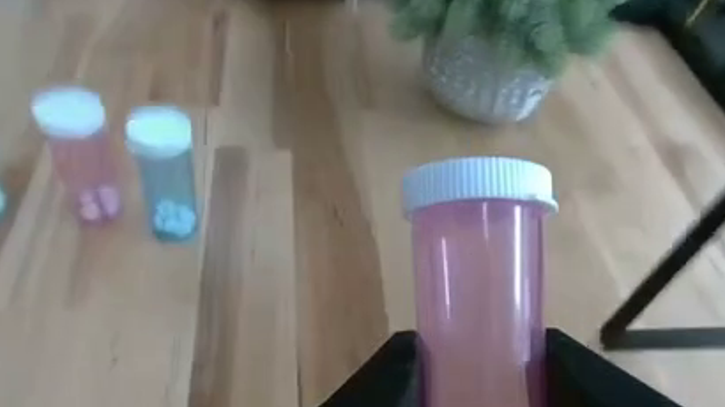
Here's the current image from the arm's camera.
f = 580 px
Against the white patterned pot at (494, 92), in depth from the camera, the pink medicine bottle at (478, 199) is closer.
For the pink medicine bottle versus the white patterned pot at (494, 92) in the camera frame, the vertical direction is down.
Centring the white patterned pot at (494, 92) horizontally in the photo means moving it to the left.
